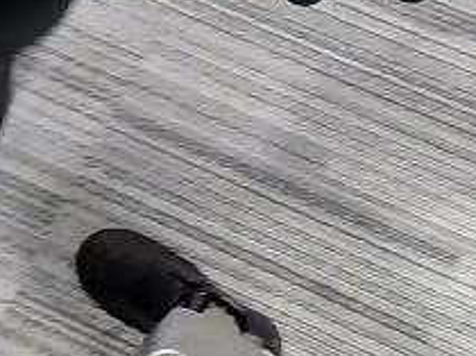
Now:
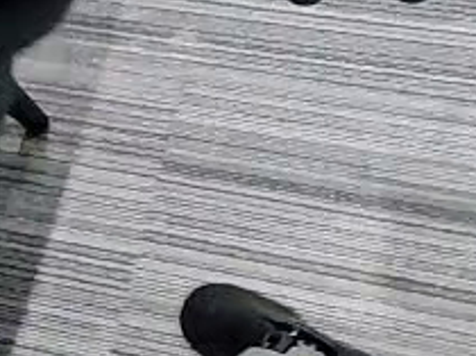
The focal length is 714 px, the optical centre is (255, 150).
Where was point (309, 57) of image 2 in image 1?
[293, 35]
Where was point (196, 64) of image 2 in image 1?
[174, 13]
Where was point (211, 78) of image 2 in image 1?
[188, 32]
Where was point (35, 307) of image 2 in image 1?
out of view
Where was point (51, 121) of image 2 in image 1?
hidden
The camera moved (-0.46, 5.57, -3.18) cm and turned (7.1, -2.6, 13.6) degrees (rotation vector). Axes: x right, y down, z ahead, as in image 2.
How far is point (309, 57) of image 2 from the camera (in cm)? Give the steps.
Same point in image 1: (293, 35)
Lens distortion: small
With the camera's turn undone = (293, 35) rotated by (-7.1, 2.6, -13.6) degrees = (307, 114)
Disparity in y = 114 − 57 = 57 px
Pixels from centre = 114 − 150 = -36 px
Depth = (focal length × move down − pixels from centre × move ahead) ÷ disparity = (714 × 5.57 − (-36) × (-3.18)) ÷ 57 = (3976.98 − 114.48) ÷ 57 = 3862.5 ÷ 57 = 67.8 cm
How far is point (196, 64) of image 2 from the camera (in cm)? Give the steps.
Same point in image 1: (174, 13)
Lens distortion: small
With the camera's turn undone = (174, 13) rotated by (-7.1, 2.6, -13.6) degrees = (188, 121)
Disparity in y = 121 − 64 = 57 px
Pixels from centre = 121 − 150 = -29 px
Depth = (focal length × move down − pixels from centre × move ahead) ÷ disparity = (714 × 5.57 − (-29) × (-3.18)) ÷ 57 = (3976.98 − 92.22) ÷ 57 = 3884.76 ÷ 57 = 68.2 cm
